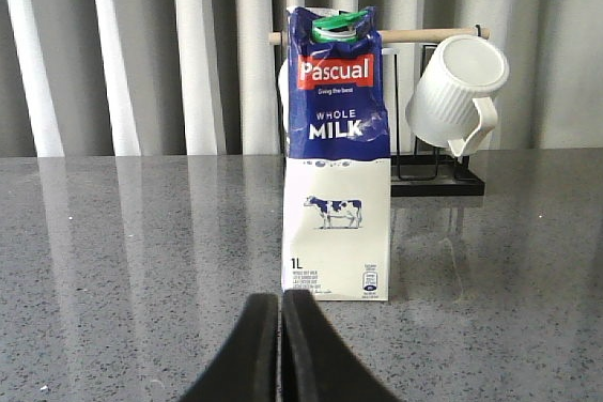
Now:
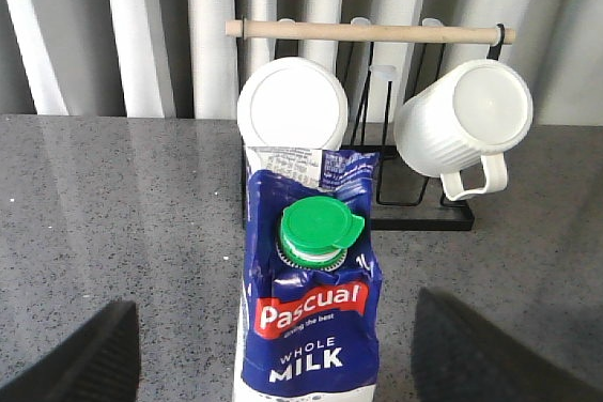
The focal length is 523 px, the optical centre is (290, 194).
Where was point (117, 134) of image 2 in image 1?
[179, 162]
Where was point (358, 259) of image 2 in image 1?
[364, 35]
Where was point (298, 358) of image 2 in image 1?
[329, 121]
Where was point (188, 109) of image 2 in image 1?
[237, 149]
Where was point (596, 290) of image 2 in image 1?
[599, 218]
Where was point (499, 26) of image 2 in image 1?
[477, 26]
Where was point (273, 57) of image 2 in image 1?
hidden
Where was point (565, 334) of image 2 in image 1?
[573, 238]
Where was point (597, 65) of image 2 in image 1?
[578, 92]
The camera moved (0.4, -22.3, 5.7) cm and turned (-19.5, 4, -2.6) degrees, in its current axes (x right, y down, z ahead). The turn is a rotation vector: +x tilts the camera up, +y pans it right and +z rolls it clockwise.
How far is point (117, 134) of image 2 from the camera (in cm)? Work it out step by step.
In image 1: (179, 162)
Lens distortion: small
Without the rotation = (179, 162) rotated by (19.5, -4, 2.6) degrees = (134, -37)
Shift in y = -37 - 134 = -171 px
Pixels from centre = -37 - 194 = -231 px
Depth = (focal length * move down - pixels from centre * move ahead) / shift = (523 * (-22.3) - (-231) * 5.7) / (-171) = (-11662.9 - (-1316.7)) / (-171) = -10346.2 / (-171) = 60.5 cm
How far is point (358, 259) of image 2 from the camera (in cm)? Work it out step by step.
In image 1: (364, 35)
Lens distortion: small
Without the rotation = (364, 35) rotated by (19.5, -4, 2.6) degrees = (350, -185)
Shift in y = -185 - 259 = -444 px
Pixels from centre = -185 - 194 = -379 px
Depth = (focal length * move down - pixels from centre * move ahead) / shift = (523 * (-22.3) - (-379) * 5.7) / (-444) = (-11662.9 - (-2160.3)) / (-444) = -9502.6 / (-444) = 21.4 cm
